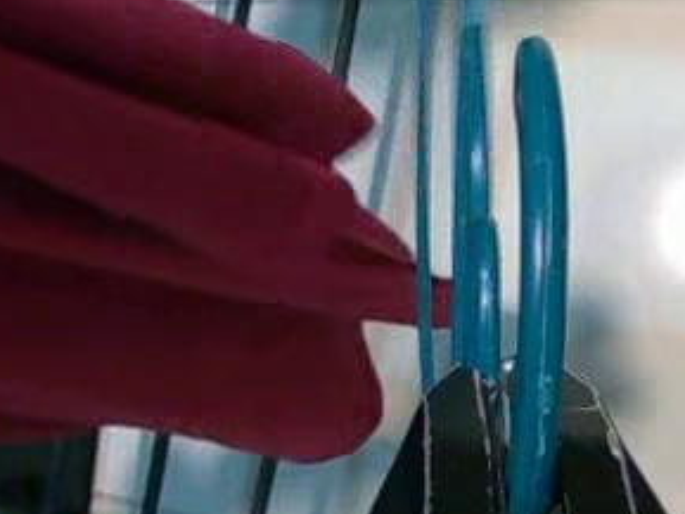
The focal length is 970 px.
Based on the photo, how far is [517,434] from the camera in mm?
79

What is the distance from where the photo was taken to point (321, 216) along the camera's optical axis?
415 mm

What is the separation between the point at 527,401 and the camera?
0.079 meters

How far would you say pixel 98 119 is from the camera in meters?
0.322

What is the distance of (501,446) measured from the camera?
0.083m

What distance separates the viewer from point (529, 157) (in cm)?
8.8

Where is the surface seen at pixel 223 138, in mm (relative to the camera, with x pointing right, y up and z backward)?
(-43, 44, -361)

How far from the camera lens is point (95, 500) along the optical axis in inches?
42.04

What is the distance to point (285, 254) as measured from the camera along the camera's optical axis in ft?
1.356

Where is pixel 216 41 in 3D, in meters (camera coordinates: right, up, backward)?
(-0.045, 0.078, -0.356)

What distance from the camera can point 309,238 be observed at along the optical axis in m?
0.417
